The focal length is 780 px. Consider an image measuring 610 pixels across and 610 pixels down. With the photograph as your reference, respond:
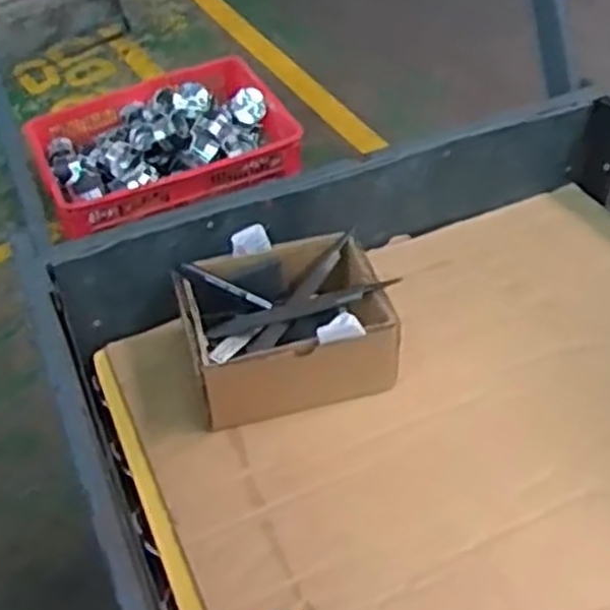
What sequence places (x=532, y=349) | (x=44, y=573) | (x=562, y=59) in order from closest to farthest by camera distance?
(x=532, y=349), (x=562, y=59), (x=44, y=573)

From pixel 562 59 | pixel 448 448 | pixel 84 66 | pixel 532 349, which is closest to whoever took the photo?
pixel 448 448

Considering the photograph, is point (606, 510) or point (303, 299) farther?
point (303, 299)

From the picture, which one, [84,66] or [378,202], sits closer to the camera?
[378,202]

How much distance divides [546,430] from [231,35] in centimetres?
204.9

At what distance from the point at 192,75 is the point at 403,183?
1.296m

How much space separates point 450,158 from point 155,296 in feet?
1.250

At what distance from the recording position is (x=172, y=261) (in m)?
0.856

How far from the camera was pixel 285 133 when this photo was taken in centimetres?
194.5

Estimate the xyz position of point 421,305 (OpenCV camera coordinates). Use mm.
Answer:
(128, 0, 878)

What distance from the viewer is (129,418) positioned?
2.571ft

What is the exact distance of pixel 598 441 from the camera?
76.3cm

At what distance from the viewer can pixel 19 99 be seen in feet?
7.678

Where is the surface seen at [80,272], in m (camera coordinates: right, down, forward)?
(-0.231, -0.033, 0.795)

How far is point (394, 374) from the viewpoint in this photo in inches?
31.19

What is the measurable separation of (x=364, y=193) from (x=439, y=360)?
212 millimetres

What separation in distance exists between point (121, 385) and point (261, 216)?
0.769 ft

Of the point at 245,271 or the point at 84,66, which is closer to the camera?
the point at 245,271

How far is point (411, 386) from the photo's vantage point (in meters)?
0.802

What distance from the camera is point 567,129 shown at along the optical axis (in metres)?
0.990

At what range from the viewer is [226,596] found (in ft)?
2.196

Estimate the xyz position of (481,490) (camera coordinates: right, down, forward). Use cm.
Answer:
(15.6, 16.4, 72.5)

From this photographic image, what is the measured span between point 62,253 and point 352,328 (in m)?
0.308
